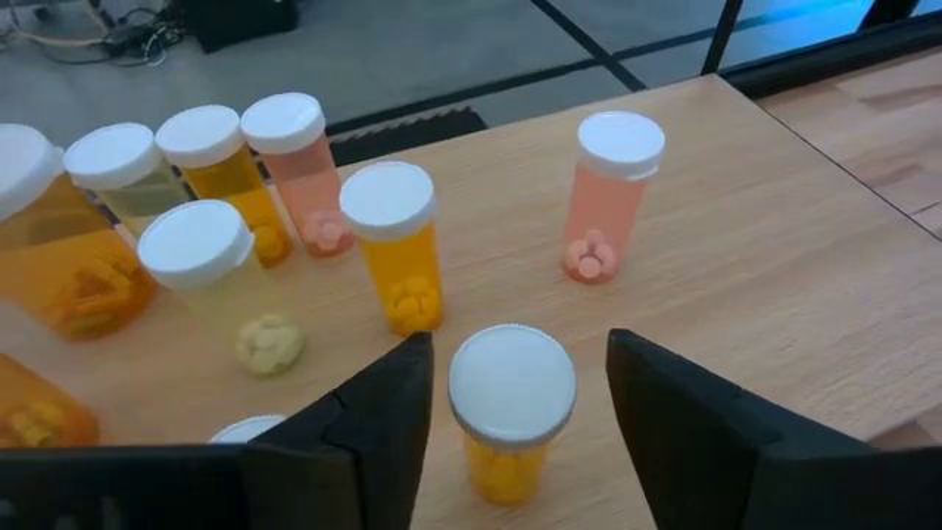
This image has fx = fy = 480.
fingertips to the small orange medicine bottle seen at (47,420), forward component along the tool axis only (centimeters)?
Approximately 2.2 cm.

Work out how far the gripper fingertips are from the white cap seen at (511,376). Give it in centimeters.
Distance is 1.3 cm.

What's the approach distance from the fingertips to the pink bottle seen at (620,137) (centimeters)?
Still 5.7 cm.

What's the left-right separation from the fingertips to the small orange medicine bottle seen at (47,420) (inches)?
Maybe 5.5 in to the left.

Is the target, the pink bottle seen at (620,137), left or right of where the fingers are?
That's right.

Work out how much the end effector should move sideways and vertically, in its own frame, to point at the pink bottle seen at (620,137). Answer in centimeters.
Go 3.5 cm to the right and 4.3 cm up.

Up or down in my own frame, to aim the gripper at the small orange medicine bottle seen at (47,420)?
The gripper should go down.

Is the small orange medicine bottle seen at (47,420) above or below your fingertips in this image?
The small orange medicine bottle seen at (47,420) appears below the fingertips in the image.

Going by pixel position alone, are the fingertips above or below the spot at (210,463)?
The fingertips appear above the spot at (210,463) in the image.

